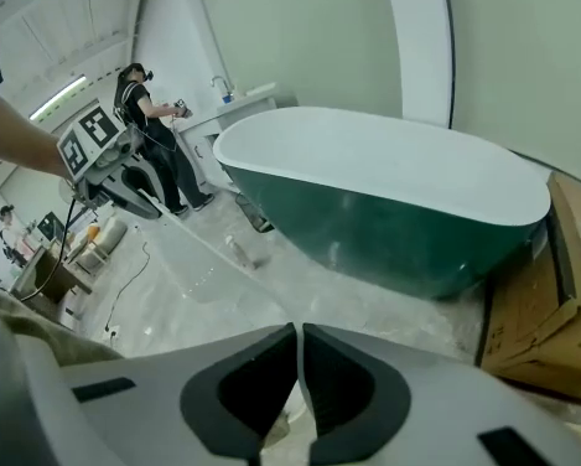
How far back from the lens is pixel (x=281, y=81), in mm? Its depth is about 1130 mm.
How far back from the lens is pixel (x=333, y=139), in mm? Its depth is about 922 mm.
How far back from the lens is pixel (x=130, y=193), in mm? Its depth is about 235 mm.
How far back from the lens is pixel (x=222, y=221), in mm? Its depth is about 1514 mm.
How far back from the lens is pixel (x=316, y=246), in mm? Its depth is about 779 mm.
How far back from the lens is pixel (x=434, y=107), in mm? Its depth is about 600 mm.
